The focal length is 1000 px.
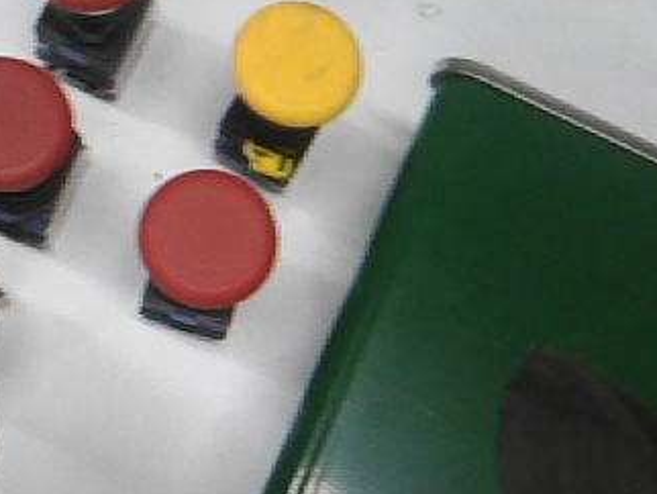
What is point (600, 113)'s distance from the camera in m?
0.380

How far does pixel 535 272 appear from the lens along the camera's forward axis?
0.288 metres

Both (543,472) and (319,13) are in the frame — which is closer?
(543,472)

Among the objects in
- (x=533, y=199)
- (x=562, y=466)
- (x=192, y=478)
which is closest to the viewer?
(x=562, y=466)

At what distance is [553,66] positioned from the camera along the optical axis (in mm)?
381

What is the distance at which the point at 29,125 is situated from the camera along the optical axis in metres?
0.264

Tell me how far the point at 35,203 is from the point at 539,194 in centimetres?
14.9

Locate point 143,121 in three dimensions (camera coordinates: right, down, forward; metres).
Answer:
(-0.065, -0.044, 0.348)

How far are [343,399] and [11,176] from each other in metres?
0.107

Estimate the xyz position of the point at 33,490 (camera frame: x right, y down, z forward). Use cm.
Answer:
(-9.3, 7.7, 31.5)

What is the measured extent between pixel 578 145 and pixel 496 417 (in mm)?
83

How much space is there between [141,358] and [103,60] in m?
0.098

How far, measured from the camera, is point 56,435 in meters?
0.320

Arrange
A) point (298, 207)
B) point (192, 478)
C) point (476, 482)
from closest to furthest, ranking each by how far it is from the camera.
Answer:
point (476, 482) < point (192, 478) < point (298, 207)

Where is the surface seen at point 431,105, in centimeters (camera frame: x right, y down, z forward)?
(3.1, -4.3, 30.1)

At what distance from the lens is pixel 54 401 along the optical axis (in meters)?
0.322

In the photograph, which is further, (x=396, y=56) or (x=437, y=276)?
(x=396, y=56)

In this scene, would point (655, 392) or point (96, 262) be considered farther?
point (96, 262)

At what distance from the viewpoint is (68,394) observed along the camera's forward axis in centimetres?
32.3

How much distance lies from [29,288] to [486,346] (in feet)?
0.494

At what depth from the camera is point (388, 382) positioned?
273 millimetres

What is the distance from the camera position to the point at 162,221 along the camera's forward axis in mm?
265

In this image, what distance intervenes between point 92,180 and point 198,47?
0.063 meters
